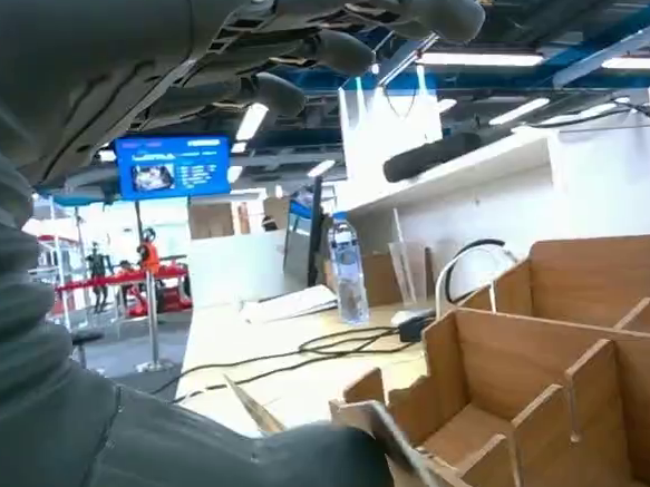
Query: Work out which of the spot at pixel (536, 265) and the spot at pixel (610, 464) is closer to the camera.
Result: the spot at pixel (610, 464)
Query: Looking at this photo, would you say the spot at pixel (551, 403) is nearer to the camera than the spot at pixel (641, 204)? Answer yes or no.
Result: yes
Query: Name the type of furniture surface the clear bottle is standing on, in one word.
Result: Table
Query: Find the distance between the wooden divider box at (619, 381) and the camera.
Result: 0.155 m
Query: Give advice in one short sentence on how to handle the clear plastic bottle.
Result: Grip it gently around the middle and keep it upright so it isn't crushed or tipped over.
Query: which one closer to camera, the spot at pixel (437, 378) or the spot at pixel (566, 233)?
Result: the spot at pixel (437, 378)
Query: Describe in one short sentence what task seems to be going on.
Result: A robotic hand seems to be handling a thin, flat piece beside a wooden compartment box.
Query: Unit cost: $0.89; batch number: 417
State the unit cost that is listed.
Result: $0.89 per unit
